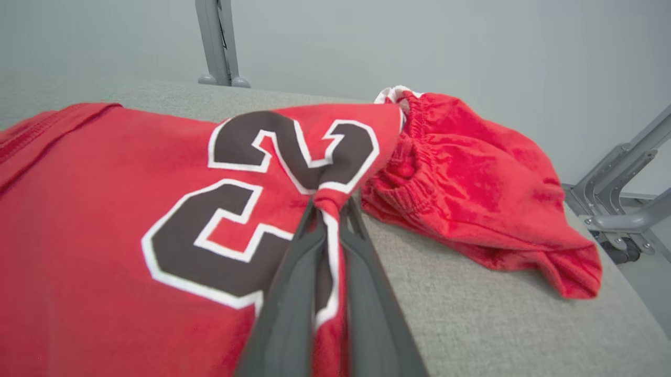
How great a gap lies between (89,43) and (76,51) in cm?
4.0

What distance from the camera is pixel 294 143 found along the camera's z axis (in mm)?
105

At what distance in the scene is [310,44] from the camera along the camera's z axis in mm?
511

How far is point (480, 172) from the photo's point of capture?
16.6 centimetres

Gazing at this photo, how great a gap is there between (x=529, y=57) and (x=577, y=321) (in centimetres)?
58.5

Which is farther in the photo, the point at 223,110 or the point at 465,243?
the point at 223,110

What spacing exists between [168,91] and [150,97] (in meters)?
0.022

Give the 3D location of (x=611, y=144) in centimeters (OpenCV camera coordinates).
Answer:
(77.1, -11.0, 67.8)

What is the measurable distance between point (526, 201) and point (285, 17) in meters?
0.505

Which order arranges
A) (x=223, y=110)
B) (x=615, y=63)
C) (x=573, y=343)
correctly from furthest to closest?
(x=615, y=63) > (x=223, y=110) > (x=573, y=343)

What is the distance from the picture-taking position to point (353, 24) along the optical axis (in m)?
0.487

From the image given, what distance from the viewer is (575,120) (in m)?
0.626

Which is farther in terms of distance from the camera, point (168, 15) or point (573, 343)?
point (168, 15)

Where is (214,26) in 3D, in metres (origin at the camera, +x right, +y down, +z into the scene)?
(-0.233, -0.309, 0.495)

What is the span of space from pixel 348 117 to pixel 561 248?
5.73 inches

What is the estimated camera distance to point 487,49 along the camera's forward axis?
51.7 centimetres

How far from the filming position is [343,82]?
56.7 centimetres

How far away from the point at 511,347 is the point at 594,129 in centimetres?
82.1

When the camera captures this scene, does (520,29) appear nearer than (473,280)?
No

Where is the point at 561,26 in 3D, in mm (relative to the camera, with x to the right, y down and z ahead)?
(447, -310, 482)

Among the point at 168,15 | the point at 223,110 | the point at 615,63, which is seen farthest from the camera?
the point at 615,63

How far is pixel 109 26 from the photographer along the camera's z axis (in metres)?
0.479

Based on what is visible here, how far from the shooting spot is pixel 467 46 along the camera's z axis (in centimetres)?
51.4
